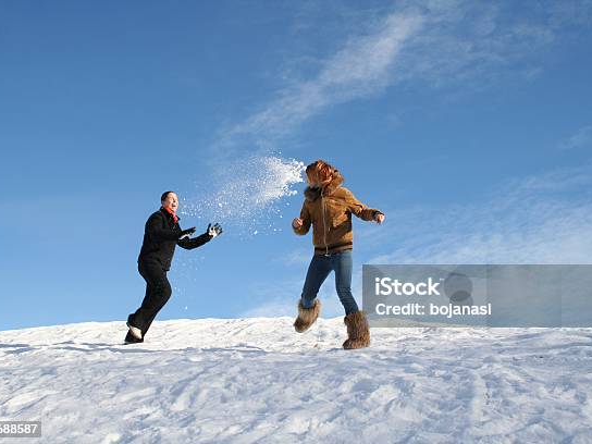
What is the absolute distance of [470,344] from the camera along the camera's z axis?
7.18 m

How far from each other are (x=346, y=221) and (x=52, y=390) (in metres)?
3.64

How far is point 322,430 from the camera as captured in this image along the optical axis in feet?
13.9

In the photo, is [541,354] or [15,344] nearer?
[541,354]

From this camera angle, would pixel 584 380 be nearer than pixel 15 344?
Yes

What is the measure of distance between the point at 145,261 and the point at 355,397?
4.61 meters

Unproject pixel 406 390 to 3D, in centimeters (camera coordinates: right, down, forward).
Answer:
(84, 128, 487)

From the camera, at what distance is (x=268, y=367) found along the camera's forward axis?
598 centimetres

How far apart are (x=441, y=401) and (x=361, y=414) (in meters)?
0.61

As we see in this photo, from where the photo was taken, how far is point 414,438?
13.2ft

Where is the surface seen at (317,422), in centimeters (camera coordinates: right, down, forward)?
(14, 137, 437)

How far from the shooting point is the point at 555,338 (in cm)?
691

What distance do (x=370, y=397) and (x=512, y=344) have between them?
2739mm

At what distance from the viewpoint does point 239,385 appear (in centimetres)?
538

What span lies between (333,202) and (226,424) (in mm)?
3653

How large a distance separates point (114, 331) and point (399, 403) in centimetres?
703

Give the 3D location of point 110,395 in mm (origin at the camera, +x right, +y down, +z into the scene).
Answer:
(-1547, 1448, 5371)

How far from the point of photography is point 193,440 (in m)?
4.28

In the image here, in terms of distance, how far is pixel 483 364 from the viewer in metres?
5.57

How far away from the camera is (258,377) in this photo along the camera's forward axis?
5.60 meters

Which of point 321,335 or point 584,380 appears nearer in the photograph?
point 584,380

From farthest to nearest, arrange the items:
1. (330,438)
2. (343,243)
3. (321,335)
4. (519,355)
(321,335) → (343,243) → (519,355) → (330,438)

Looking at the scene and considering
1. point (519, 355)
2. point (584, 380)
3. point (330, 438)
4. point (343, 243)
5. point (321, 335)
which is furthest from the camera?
point (321, 335)
